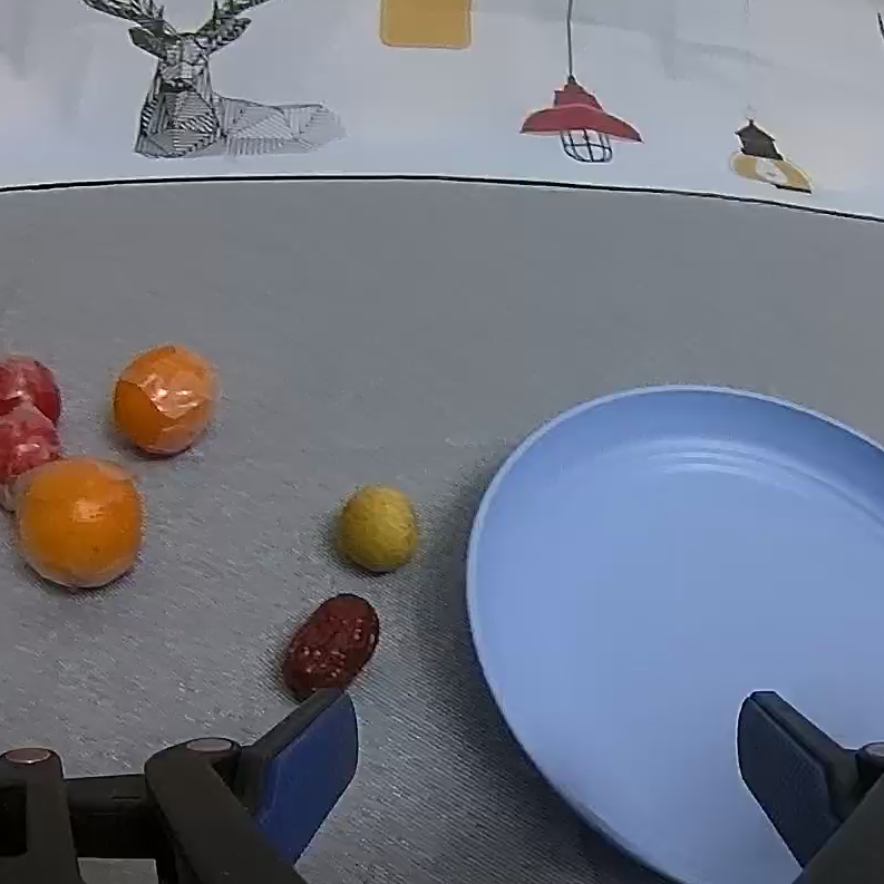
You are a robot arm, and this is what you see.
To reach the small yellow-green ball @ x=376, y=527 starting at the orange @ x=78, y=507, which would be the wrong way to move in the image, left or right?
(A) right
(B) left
B

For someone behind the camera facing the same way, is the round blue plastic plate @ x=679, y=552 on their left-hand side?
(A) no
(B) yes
A

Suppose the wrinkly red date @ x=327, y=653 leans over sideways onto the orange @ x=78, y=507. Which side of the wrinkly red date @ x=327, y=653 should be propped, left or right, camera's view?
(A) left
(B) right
A

